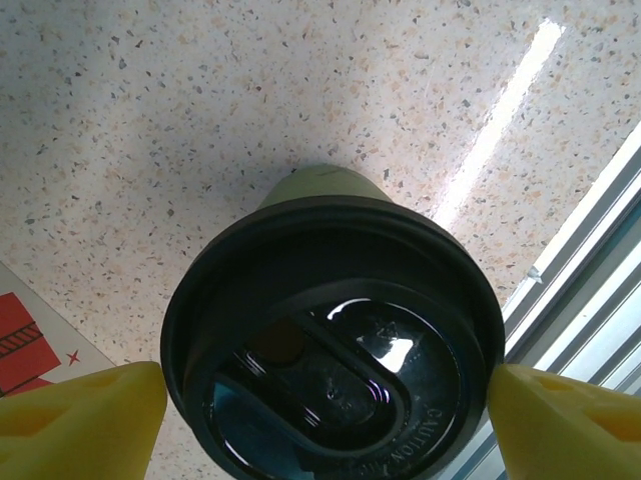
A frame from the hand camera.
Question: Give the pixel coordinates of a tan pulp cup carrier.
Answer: Tan pulp cup carrier not found.

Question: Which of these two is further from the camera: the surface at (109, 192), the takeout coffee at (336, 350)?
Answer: The surface at (109, 192).

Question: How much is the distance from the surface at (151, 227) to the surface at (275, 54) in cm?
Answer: 10.6 centimetres.

